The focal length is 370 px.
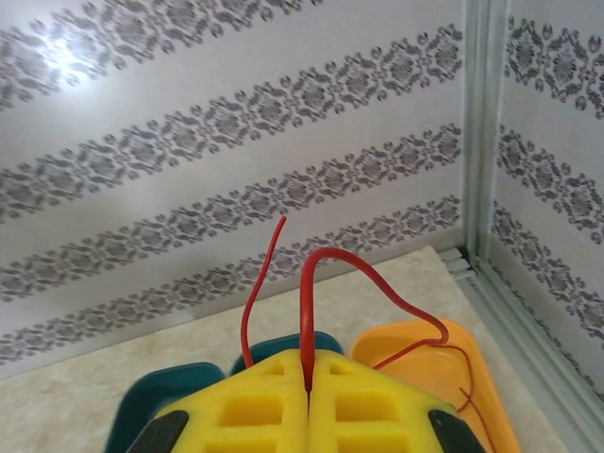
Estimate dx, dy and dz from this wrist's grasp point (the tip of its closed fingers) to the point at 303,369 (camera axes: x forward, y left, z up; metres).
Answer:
(-0.013, 0.000, 0.005)

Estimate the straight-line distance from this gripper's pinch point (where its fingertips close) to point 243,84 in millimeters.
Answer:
436

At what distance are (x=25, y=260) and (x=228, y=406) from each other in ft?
2.114

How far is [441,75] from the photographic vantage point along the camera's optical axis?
1.617 ft

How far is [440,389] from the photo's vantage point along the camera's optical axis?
49.1 centimetres

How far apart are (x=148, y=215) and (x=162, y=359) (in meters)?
0.267

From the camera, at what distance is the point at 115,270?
603mm

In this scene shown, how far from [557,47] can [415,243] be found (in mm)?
378

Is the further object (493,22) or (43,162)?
(43,162)

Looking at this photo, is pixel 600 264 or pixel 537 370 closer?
pixel 600 264

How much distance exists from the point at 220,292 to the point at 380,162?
0.358 m

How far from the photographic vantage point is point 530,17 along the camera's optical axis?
386 mm

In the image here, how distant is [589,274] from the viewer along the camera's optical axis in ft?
1.397

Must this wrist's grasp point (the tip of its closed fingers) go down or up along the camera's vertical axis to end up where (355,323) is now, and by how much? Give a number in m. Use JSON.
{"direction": "down", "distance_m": 0.116}

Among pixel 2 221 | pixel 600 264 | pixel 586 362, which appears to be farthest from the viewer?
pixel 2 221

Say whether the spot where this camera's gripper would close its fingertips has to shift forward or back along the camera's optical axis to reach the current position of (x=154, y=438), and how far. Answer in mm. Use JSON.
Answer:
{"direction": "back", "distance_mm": 37}

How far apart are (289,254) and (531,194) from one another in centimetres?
37.3

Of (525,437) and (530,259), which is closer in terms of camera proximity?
(525,437)

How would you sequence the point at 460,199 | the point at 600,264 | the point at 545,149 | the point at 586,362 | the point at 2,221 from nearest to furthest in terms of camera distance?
1. the point at 600,264
2. the point at 545,149
3. the point at 586,362
4. the point at 2,221
5. the point at 460,199

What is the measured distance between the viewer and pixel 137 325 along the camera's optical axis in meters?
0.686

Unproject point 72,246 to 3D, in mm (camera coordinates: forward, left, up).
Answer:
(564, 353, -25)

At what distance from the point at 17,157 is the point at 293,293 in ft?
1.512

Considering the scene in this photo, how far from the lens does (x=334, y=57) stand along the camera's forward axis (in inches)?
18.10

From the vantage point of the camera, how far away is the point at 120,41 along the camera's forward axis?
412mm

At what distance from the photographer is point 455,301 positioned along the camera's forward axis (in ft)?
1.927

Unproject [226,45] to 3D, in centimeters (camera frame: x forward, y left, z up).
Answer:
(43.3, 8.9, 21.7)

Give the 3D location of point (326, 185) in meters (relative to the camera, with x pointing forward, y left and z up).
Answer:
(0.572, -0.037, 0.069)
